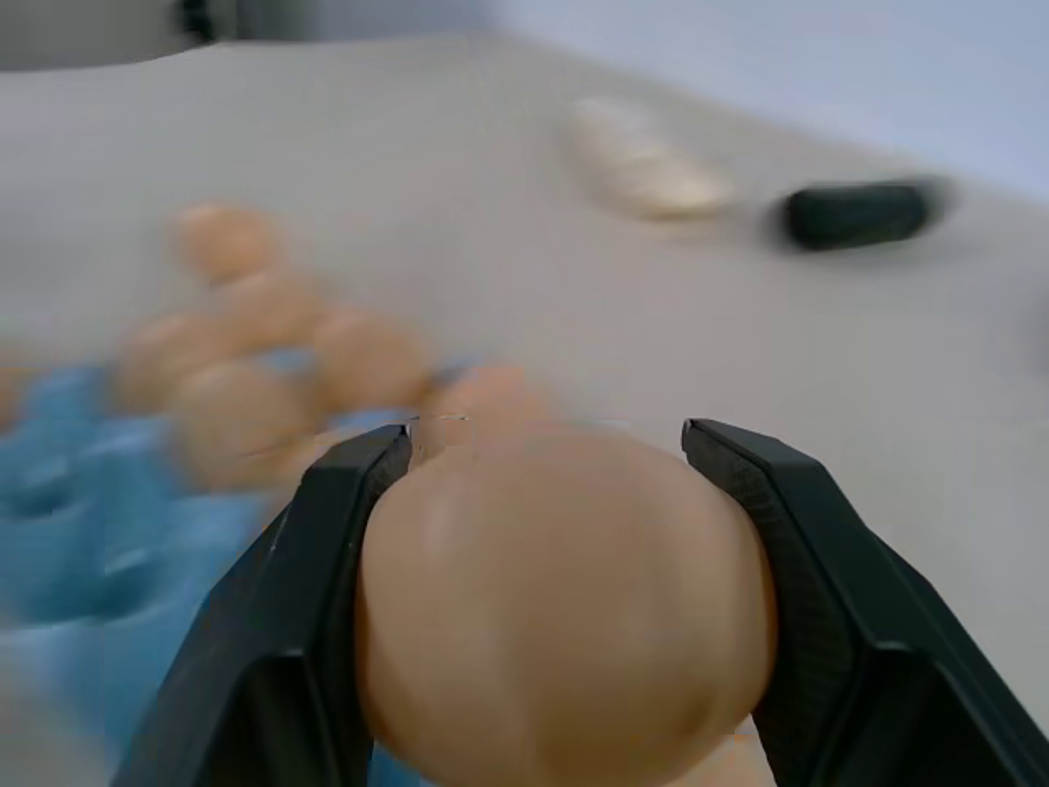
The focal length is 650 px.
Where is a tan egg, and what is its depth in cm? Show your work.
Position in the image: (176, 345)
Endpoints: (115, 397), (218, 318)
Size in pixels = √((218 − 115)² + (397 − 318)²) = 130 px
Real size ≈ 4.1 cm
Depth = focal length × real size / size in pixels = 650 × 4.1 / 130 = 20.5 cm
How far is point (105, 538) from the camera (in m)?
0.18
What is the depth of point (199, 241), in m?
0.30
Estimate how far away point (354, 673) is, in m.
0.06
